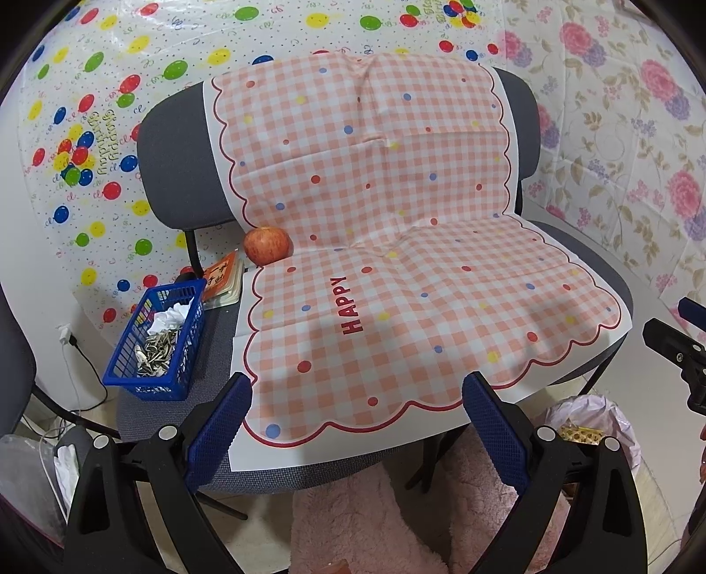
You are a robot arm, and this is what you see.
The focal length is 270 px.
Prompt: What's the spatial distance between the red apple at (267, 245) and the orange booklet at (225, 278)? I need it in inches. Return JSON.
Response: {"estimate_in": 3.6}

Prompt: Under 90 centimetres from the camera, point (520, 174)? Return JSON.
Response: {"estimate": true}

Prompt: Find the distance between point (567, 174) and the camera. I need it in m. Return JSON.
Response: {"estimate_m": 0.527}

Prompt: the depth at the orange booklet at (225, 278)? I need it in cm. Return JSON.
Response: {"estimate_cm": 37.4}

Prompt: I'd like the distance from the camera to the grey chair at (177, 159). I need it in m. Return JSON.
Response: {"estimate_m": 0.341}

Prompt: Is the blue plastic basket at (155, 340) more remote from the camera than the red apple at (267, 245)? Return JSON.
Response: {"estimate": false}

